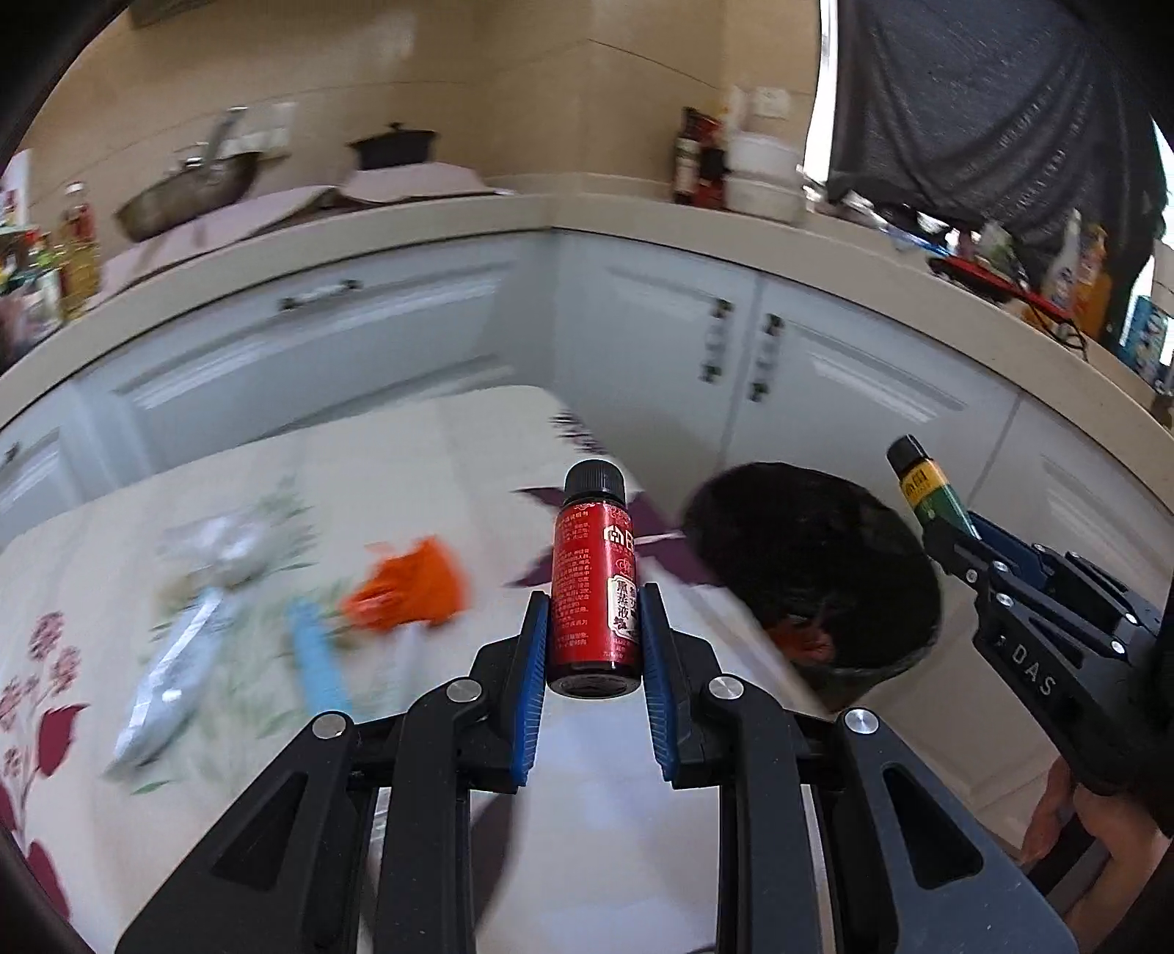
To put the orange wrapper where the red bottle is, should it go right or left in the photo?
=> Right.
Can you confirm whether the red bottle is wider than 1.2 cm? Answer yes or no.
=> Yes.
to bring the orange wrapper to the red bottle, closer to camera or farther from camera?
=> Closer.
